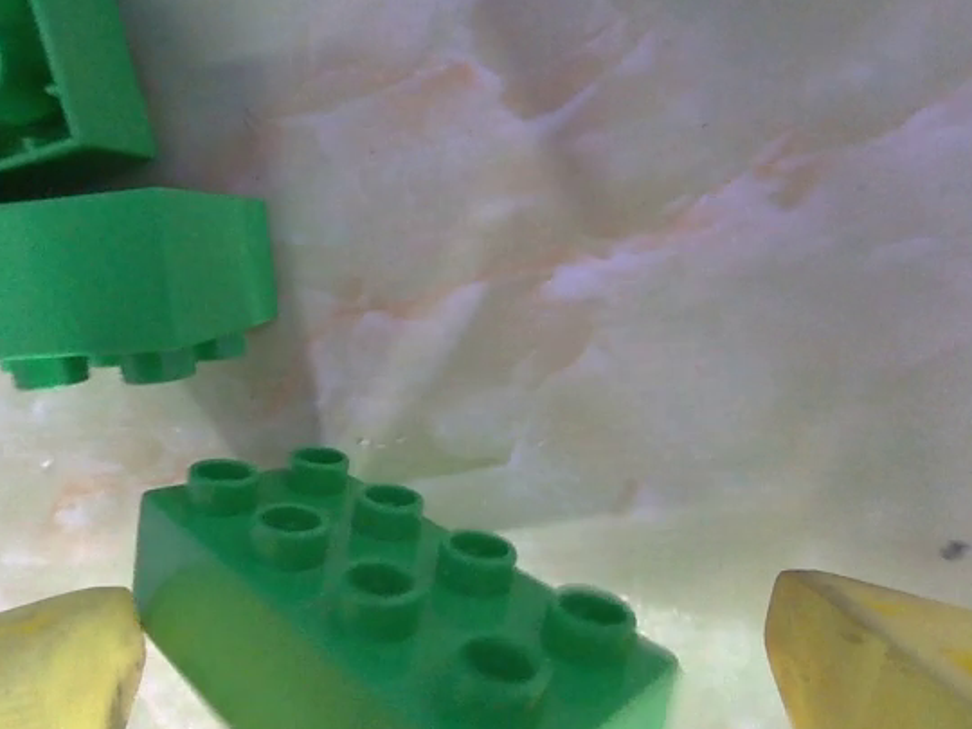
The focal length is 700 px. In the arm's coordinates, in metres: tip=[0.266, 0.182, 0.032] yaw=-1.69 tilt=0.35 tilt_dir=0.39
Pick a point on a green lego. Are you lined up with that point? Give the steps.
Green lego: pixel (360, 636)
Spot straight below the gripper: (453, 614)
Error right in the image: about -0.007 m
Error up in the image: about 0.008 m (as if seen from straight overhead; perspective puts the point's pixel below the landing spot)
Image right, in the arm's axes = (cos(yaw), sin(yaw)) = (cos(-1.69), sin(-1.69)) = (-0.119, -0.993)
Image up, in the arm's axes = (-sin(yaw), cos(yaw)) = (0.993, -0.119)
Move = error right * image right + error up * image up = -0.007 * (-0.119, -0.993) + 0.008 * (0.993, -0.119) = (0.009, 0.006) m
Target = tip + move = (0.266, 0.182) + (0.009, 0.006) = (0.275, 0.188) m
Length of the move = sqrt(0.009^2 + 0.006^2) = 0.011 m
Lined up (within 0.02 m)? 0.011 < 0.02, so yes
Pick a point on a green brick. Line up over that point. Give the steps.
Green brick: pixel (150, 283)
Spot straight below the gripper: (453, 614)
Error right in the image: about -0.034 m
Error up in the image: about 0.045 m
Image right, in the arm's axes = (cos(yaw), sin(yaw)) = (cos(-1.69), sin(-1.69)) = (-0.119, -0.993)
Image up, in the arm's axes = (-sin(yaw), cos(yaw)) = (0.993, -0.119)
Move = error right * image right + error up * image up = -0.034 * (-0.119, -0.993) + 0.045 * (0.993, -0.119) = (0.049, 0.028) m
Target = tip + move = (0.266, 0.182) + (0.049, 0.028) = (0.315, 0.210) m
Length of the move = sqrt(0.049^2 + 0.028^2) = 0.056 m
Lined up to begin with (within 0.02 m)? 0.056 >= 0.02, so no
